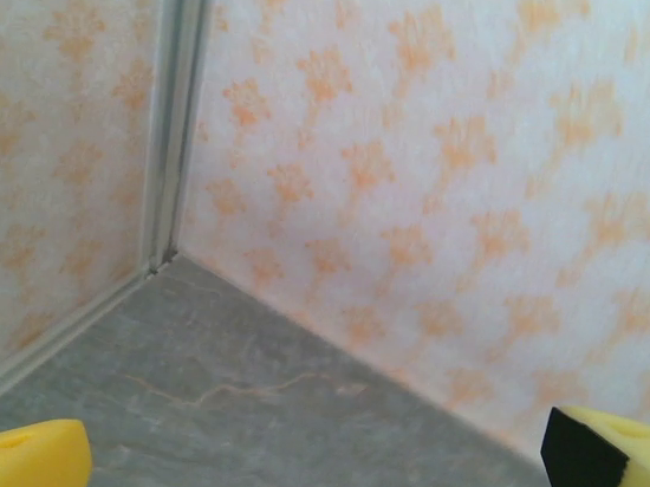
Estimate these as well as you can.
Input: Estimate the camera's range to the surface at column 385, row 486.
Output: From the viewpoint of this photo, the surface at column 385, row 486 is 18.0in away.
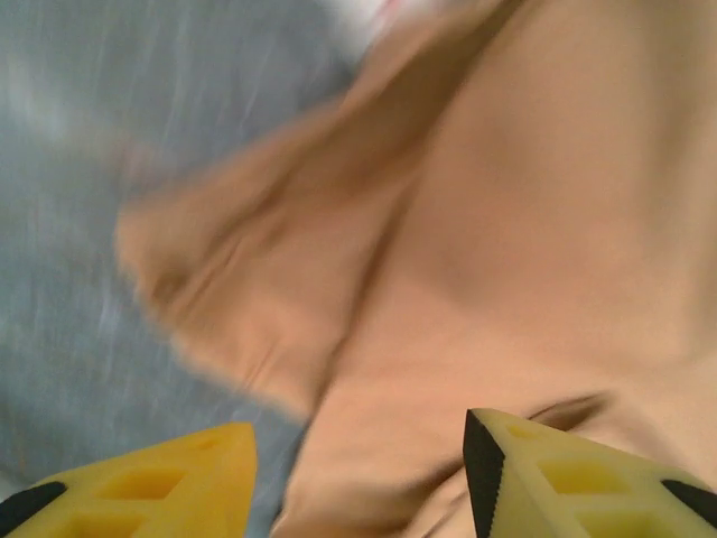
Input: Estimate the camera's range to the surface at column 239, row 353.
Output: From the viewpoint of this photo, the surface at column 239, row 353 is 5.6in away.
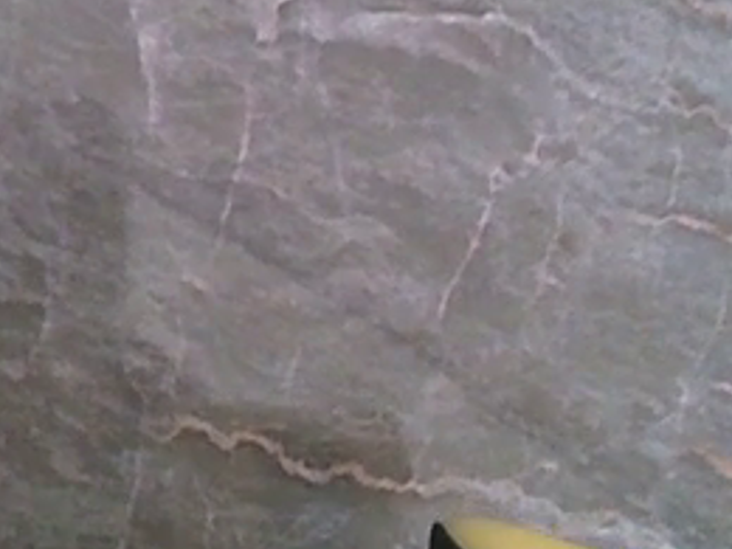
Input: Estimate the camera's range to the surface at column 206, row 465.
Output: From the viewpoint of this photo, the surface at column 206, row 465 is 4.0in away.
